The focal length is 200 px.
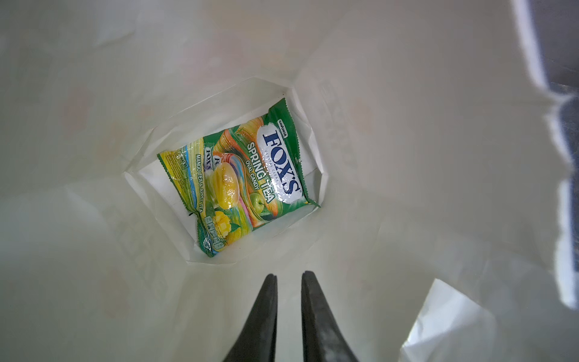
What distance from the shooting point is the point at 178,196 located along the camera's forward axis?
23.8 centimetres

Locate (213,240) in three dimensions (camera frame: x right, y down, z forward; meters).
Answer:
(-0.091, 0.077, 0.245)

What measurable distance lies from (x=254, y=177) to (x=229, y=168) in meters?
0.035

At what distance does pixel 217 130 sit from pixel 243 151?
41mm

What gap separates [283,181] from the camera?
268 mm

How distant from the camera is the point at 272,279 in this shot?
0.090m

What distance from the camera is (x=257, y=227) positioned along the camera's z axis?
277 millimetres

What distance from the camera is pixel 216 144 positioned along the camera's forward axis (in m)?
0.251

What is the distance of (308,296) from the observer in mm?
77

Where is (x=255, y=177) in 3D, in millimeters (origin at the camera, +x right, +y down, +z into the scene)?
(-44, 6, 268)

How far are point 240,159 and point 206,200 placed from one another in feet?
0.204

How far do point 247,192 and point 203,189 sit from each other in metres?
0.053

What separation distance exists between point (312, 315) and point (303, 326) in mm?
22

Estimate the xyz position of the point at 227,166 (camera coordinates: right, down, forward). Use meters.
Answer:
(-0.076, -0.008, 0.249)

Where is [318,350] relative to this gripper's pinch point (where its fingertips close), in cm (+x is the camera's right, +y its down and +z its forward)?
(0.8, -0.4, -3.8)

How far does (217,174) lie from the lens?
0.813 feet

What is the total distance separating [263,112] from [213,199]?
0.389ft

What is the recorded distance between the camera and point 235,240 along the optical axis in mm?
255

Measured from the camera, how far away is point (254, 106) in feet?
0.818
